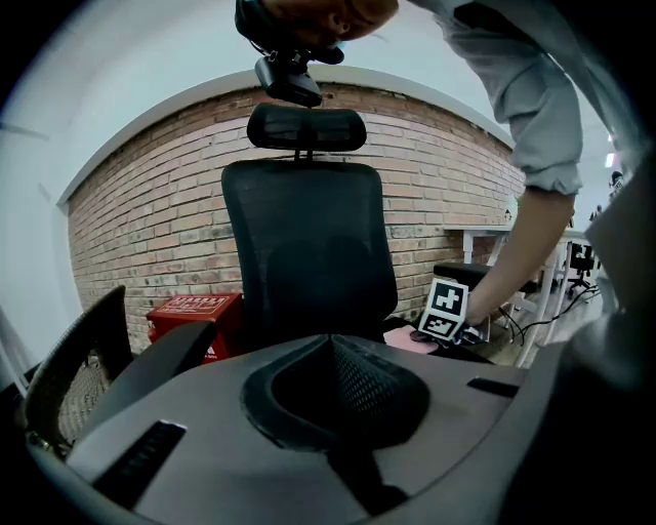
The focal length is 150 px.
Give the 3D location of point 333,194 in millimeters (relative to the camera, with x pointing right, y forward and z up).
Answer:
(27, 476, 207)

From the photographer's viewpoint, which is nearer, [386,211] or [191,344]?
[191,344]

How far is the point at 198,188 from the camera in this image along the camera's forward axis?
52.3cm

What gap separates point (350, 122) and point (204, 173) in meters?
0.62

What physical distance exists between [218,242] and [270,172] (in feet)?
1.19

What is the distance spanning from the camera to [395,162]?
1.987 feet

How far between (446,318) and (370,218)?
14.88 inches

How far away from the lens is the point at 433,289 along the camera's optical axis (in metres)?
0.23

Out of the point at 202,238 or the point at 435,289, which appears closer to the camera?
the point at 435,289

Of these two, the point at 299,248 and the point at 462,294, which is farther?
the point at 299,248

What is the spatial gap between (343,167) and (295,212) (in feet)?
0.87

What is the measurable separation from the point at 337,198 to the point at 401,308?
0.60 metres

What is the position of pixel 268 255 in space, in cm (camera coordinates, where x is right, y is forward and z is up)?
(-15.3, 39.8, 0.7)

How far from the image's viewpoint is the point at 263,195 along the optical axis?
416 millimetres

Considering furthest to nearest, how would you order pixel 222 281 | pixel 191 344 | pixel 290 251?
pixel 222 281 > pixel 290 251 > pixel 191 344

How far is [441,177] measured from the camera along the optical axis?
641 mm

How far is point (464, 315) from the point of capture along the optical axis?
0.18 meters

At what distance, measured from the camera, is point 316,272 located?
43.1 cm

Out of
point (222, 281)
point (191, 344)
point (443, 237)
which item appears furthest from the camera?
point (443, 237)

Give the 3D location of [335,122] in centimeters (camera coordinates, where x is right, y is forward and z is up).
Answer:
(3.4, 40.6, 44.4)

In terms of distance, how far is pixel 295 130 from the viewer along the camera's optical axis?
39.5 centimetres

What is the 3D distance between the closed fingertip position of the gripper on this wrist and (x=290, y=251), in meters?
0.33

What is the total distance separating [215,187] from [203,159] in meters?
0.17

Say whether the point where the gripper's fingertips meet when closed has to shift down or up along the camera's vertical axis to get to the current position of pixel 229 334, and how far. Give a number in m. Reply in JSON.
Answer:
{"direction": "down", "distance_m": 0.213}

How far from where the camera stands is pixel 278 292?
396 millimetres

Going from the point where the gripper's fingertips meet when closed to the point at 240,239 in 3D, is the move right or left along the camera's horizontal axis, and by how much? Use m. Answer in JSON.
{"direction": "left", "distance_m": 0.237}

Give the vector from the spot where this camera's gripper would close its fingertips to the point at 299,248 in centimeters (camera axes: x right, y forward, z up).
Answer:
(-7.9, 31.5, 8.0)
